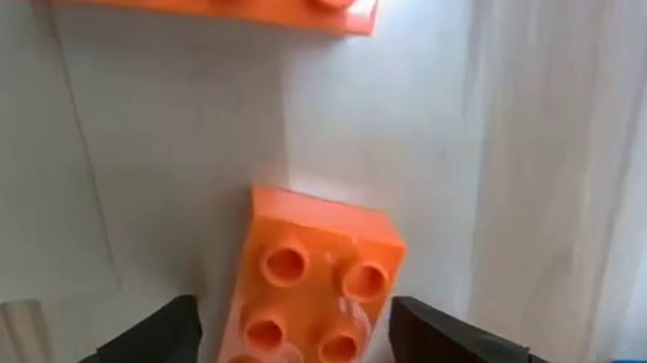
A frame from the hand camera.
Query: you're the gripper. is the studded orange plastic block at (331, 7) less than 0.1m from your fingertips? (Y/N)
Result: Y
